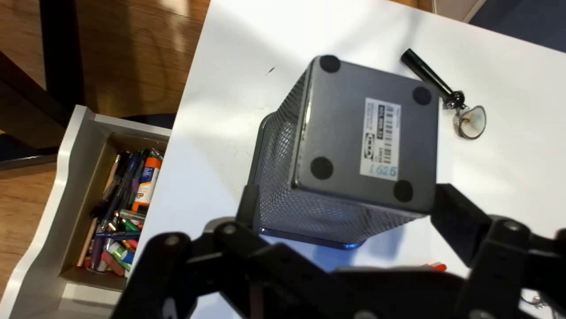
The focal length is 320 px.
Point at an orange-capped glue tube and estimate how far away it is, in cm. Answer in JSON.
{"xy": [152, 167], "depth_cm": 56.9}
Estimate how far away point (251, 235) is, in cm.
11.1
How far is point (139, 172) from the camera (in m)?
0.566
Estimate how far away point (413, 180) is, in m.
0.144
